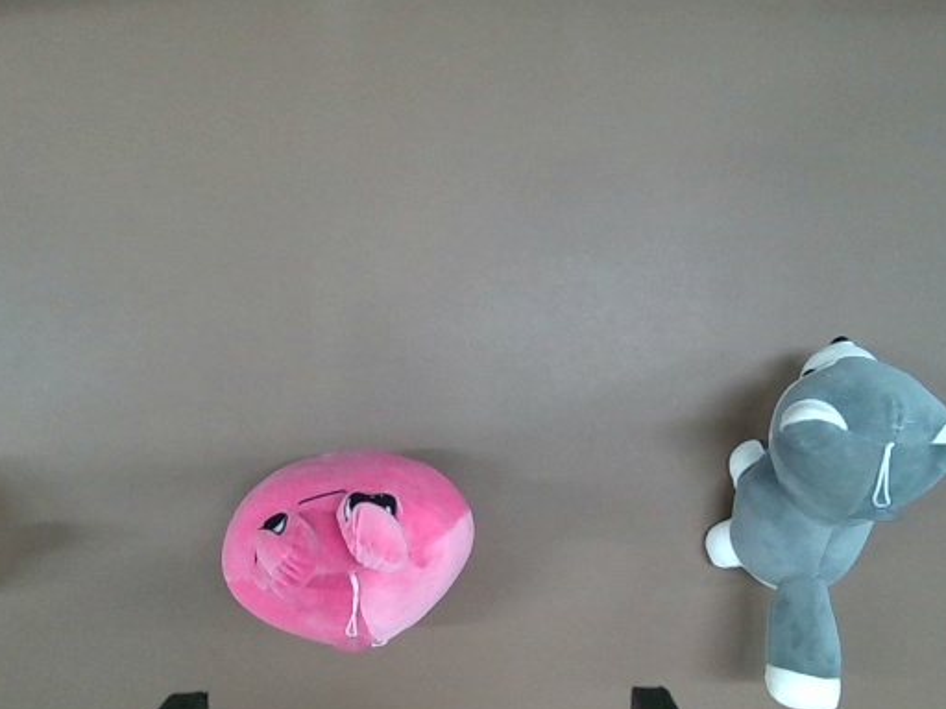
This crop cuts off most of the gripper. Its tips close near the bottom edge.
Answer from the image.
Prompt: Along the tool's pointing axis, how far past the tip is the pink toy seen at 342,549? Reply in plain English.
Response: The remaining forward travel before the fingers are even with the pink toy seen at 342,549 is 30.3 cm.

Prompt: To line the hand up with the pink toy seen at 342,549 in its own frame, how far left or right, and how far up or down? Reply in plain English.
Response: Aligning the claw with the pink toy seen at 342,549 in the tool frame takes 6.9 cm left and 4.6 cm down.

